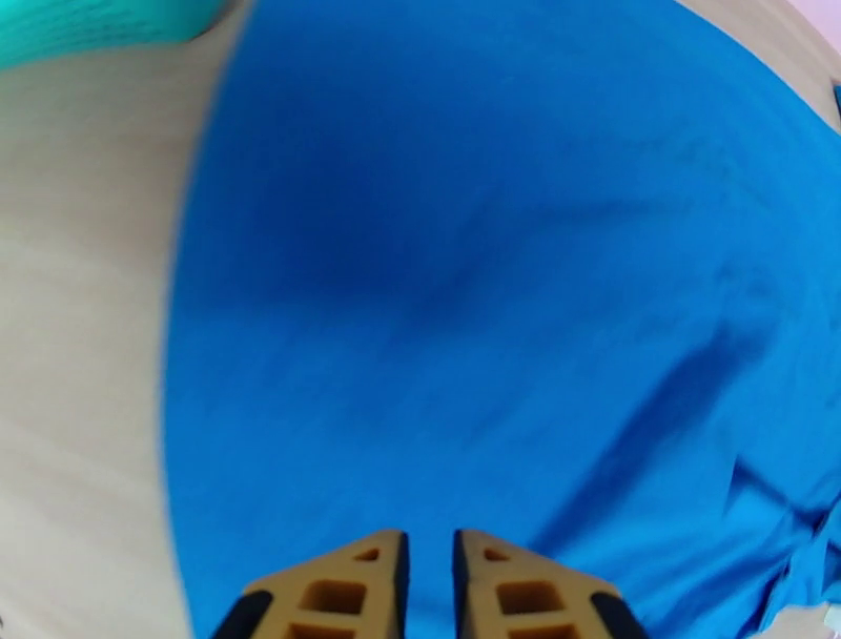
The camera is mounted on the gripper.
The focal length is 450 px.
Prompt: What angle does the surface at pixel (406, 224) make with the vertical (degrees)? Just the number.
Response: 90

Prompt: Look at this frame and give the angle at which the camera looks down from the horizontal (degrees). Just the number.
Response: 84

